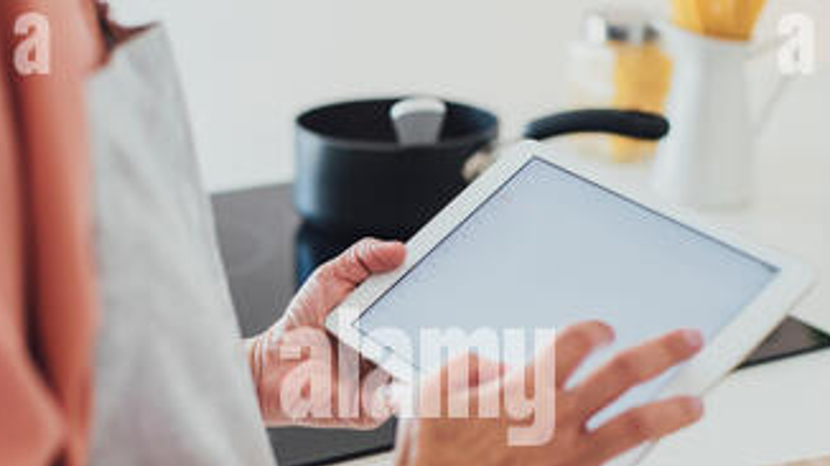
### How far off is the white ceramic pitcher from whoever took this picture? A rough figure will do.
5 feet.

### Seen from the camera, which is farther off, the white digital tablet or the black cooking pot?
The black cooking pot.

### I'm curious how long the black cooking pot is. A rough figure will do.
1 foot.

